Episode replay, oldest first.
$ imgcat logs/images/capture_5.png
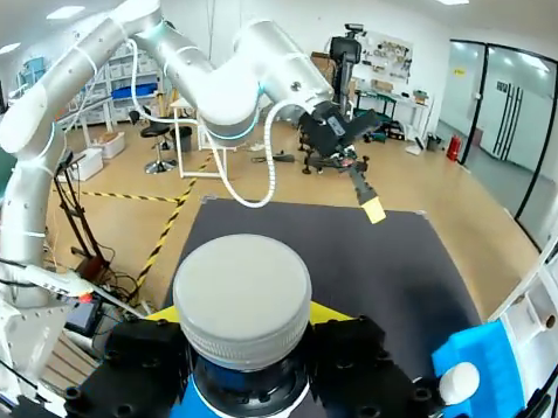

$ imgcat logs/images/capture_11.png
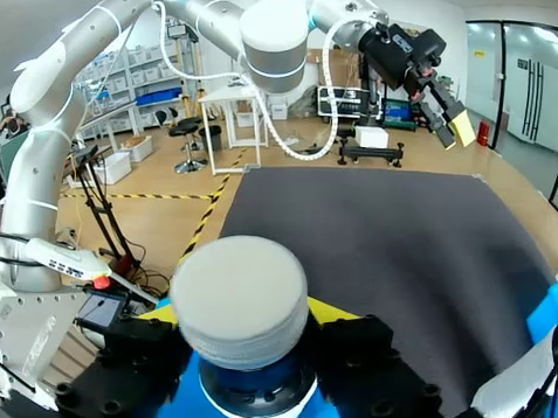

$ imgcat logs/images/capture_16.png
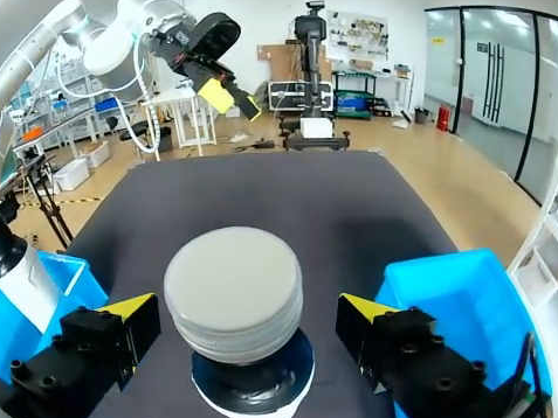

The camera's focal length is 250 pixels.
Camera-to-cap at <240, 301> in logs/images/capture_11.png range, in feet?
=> 0.2 ft
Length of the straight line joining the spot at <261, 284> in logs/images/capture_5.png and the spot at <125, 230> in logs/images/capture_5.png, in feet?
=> 6.0 ft
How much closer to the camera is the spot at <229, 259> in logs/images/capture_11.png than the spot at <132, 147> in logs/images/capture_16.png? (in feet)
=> 9.0 ft
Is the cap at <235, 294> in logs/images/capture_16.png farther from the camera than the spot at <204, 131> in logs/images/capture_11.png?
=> no
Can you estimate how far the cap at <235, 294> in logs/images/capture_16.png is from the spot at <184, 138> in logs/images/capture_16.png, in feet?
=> 9.8 ft
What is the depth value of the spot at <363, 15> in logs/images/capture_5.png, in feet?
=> 9.8 ft
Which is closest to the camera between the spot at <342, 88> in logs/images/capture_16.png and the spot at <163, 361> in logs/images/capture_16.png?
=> the spot at <163, 361> in logs/images/capture_16.png
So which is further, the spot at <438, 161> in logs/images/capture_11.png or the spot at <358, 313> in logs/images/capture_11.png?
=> the spot at <438, 161> in logs/images/capture_11.png
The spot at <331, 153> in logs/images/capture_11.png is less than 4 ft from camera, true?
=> no
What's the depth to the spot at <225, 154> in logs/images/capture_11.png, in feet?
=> 8.4 ft
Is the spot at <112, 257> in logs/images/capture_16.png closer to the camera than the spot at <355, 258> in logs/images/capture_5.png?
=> yes
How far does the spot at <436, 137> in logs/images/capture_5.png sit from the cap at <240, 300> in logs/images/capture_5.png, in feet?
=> 15.4 ft
